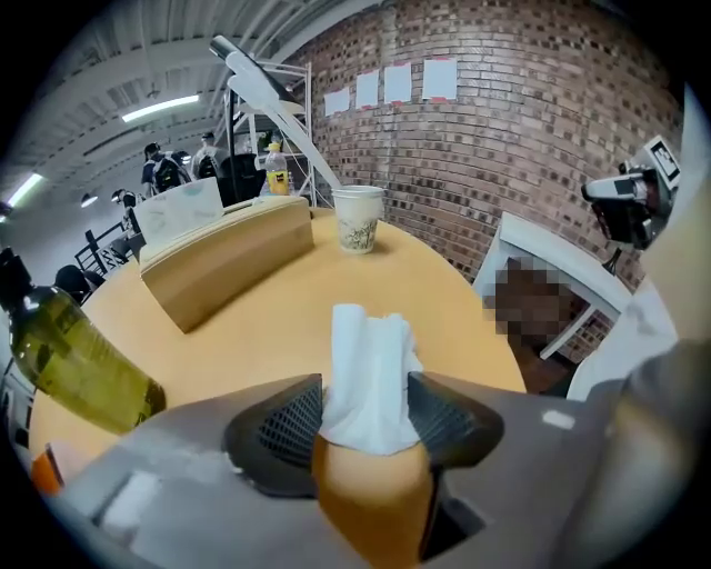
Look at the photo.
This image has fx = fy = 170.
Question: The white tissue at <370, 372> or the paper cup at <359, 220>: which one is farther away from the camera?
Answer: The paper cup.

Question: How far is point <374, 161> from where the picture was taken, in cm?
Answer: 111.2 centimeters.

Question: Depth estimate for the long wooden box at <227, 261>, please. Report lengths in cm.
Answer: 15.6 centimeters.

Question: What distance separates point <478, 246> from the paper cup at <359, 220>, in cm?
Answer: 106.9 centimeters.

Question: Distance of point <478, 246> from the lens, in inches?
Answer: 37.2 inches.

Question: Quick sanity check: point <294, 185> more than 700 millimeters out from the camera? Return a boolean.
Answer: True

